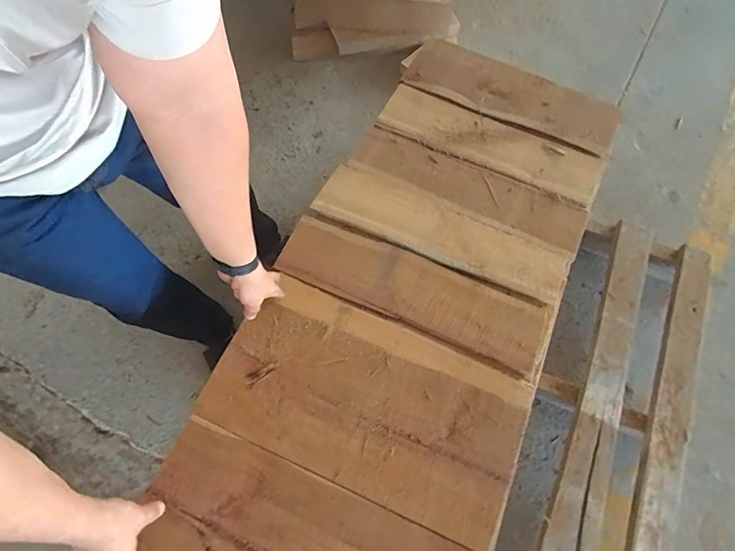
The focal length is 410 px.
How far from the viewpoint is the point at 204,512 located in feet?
2.002

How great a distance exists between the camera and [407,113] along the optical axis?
3.194 ft

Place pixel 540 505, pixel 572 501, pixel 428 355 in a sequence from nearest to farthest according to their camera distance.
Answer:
1. pixel 428 355
2. pixel 572 501
3. pixel 540 505

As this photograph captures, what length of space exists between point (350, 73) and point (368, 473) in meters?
1.450

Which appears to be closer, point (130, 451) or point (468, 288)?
point (468, 288)

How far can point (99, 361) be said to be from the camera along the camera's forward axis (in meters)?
1.152

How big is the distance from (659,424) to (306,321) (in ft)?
2.929

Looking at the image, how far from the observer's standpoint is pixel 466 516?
616 mm

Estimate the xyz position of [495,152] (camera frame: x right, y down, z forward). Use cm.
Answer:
(28.9, -27.8, 92.9)

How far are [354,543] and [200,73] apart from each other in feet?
2.063

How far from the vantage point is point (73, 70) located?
0.366 meters

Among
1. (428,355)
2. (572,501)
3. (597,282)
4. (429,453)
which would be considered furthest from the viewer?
(597,282)

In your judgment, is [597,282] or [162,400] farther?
[597,282]

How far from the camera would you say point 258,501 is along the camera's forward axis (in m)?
0.614

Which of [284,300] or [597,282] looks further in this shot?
[597,282]

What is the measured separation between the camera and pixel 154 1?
0.277 metres

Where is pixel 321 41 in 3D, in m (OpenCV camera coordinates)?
(-0.185, -0.940, 1.647)

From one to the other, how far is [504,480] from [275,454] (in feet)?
1.168

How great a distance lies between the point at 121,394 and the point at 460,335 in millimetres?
943

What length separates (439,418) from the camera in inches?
26.15

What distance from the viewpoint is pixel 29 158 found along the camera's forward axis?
438 mm

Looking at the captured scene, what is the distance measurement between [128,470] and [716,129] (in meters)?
2.156

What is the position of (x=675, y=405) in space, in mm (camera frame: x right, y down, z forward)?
(749, 317, 1008)
